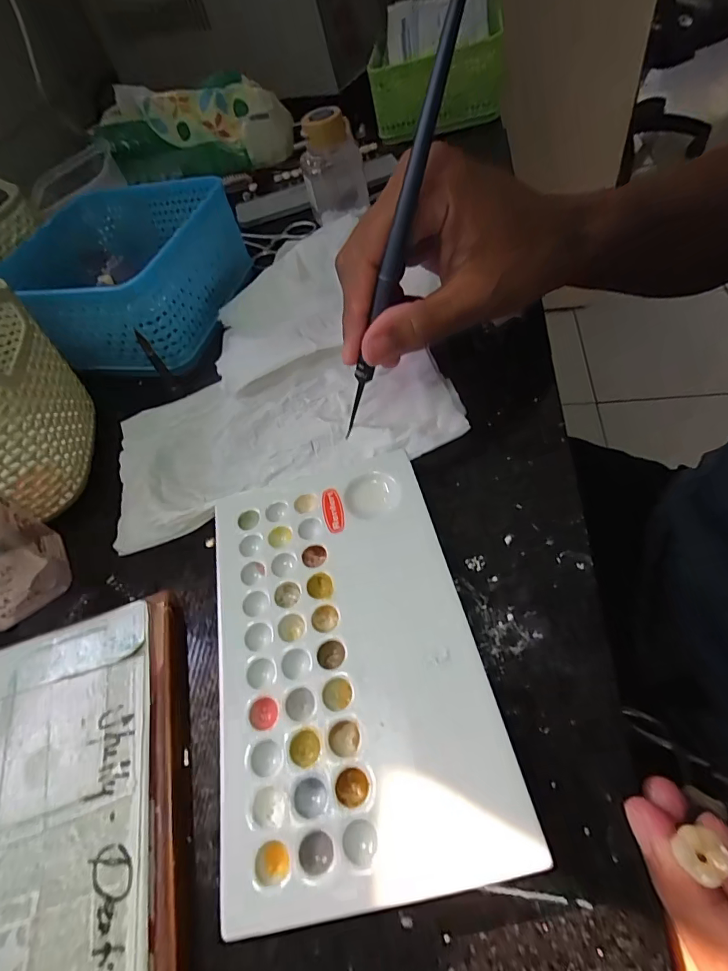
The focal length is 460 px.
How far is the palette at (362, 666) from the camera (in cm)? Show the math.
Endpoints: (381, 455), (381, 911)
Actual size ≈ 16.7 cm
Apparent size = 911 - 455 = 456 px
Distance = focal length × actual size / apparent size = 460 × 16.7 / 456 = 16.8 cm
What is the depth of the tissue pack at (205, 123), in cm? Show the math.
Endpoints: (93, 137), (293, 120)
Actual size ≈ 19.8 cm
Apparent size = √((293 - 93)² + (137 - 120)²) = 201 px
Distance = focal length × actual size / apparent size = 460 × 19.8 / 201 = 45.3 cm
